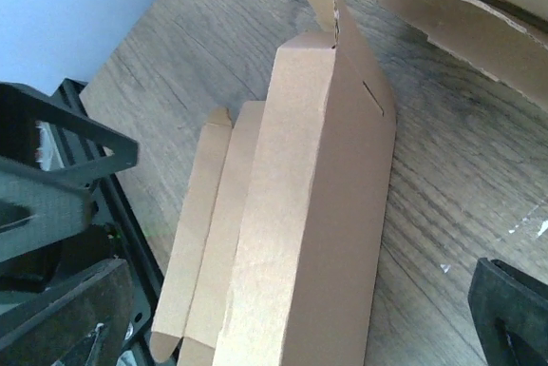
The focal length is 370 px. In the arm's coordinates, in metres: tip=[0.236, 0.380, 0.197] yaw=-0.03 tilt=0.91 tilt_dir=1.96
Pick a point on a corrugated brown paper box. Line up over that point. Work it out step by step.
Corrugated brown paper box: at (300, 285)
Spot straight below the gripper: (427, 286)
Offset right in the picture ≈ -0.028 m
Offset up in the picture ≈ -0.001 m
Picture right, in the arm's axes = (cos(yaw), sin(yaw)) = (cos(-0.03), sin(-0.03)) = (1.000, -0.030)
Picture up, in the arm's axes = (-sin(yaw), cos(yaw)) = (0.030, 1.000)
Move = offset right * picture right + offset up * picture up = -0.028 * (1.000, -0.030) + (-0.001) * (0.030, 1.000) = (-0.028, 0.000) m
Goal = tip + move = (0.236, 0.380) + (-0.028, 0.000) = (0.208, 0.380) m
Length of the move = sqrt((-0.028)^2 + 0.000^2) = 0.028 m
Already lined up (within 0.02 m)? 0.028 >= 0.02, so no
